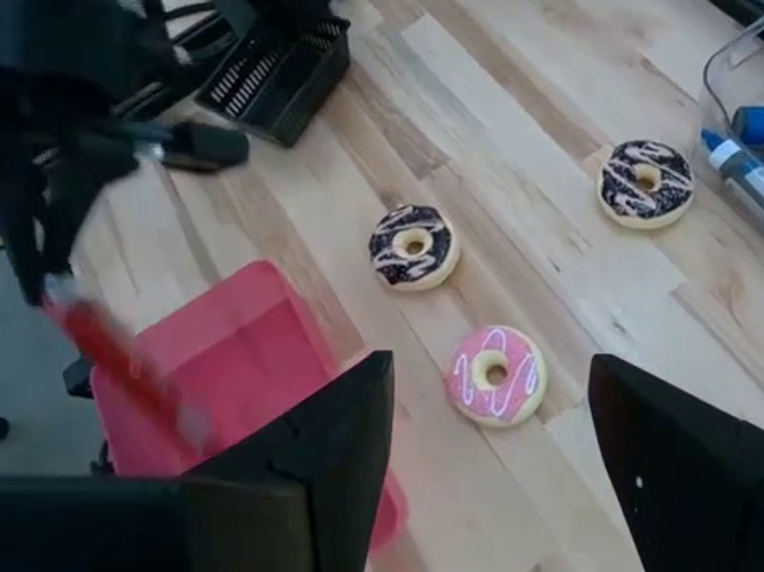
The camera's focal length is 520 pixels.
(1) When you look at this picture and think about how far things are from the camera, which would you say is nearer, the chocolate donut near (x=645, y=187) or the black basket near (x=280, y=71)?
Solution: the chocolate donut
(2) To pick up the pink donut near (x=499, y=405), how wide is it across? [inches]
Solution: 3.0in
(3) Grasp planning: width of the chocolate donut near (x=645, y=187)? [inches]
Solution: 3.1in
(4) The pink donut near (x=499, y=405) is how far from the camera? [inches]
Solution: 16.2in
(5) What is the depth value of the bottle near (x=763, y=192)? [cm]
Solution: 42.9cm
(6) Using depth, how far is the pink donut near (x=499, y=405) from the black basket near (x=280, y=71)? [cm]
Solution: 46.0cm
